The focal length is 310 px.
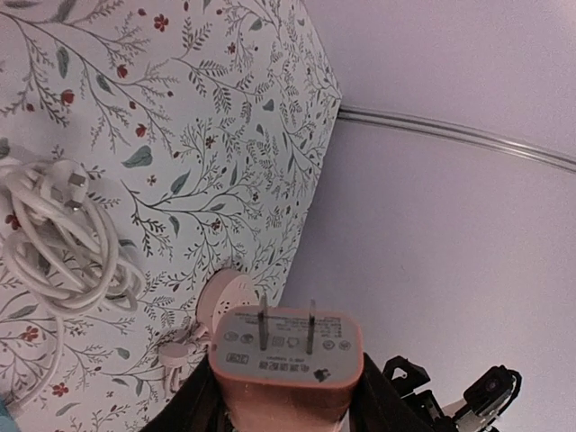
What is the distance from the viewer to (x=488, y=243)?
22.39 inches

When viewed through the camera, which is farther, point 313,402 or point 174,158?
point 174,158

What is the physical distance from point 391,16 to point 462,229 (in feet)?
1.496

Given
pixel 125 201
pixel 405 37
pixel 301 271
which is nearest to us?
pixel 125 201

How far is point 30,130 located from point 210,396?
0.666ft

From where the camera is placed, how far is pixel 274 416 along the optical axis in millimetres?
79

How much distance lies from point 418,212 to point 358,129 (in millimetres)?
259

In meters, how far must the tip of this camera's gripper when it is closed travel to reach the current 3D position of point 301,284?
0.620

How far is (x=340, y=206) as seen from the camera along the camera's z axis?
2.338 feet

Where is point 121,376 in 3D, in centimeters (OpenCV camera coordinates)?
(-18.1, 18.3, 27.3)

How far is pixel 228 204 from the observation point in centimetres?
39.3

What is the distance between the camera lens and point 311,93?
21.19 inches

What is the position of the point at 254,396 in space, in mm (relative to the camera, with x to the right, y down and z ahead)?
(-9, 51, 74)

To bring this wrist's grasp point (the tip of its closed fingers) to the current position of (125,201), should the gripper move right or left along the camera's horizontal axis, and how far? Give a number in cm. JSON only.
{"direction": "left", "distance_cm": 14.2}

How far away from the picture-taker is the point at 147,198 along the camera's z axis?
27.0 centimetres

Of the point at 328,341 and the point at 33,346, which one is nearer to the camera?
the point at 328,341

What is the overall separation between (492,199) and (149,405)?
751 mm

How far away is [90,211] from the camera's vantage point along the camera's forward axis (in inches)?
7.38

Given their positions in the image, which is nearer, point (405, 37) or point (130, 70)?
point (130, 70)

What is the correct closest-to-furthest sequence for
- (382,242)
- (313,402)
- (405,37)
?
(313,402) < (405,37) < (382,242)

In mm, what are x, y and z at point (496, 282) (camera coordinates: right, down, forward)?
(454, 153, 542)

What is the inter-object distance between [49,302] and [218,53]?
289 millimetres

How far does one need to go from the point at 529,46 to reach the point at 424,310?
0.544 meters

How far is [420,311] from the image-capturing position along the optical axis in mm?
591

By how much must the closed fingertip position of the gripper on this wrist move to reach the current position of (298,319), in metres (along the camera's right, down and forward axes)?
(0.003, -0.021, -0.008)

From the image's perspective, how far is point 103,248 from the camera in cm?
19.3

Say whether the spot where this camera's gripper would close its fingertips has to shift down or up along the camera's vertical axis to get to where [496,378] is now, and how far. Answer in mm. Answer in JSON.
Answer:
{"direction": "down", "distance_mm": 117}
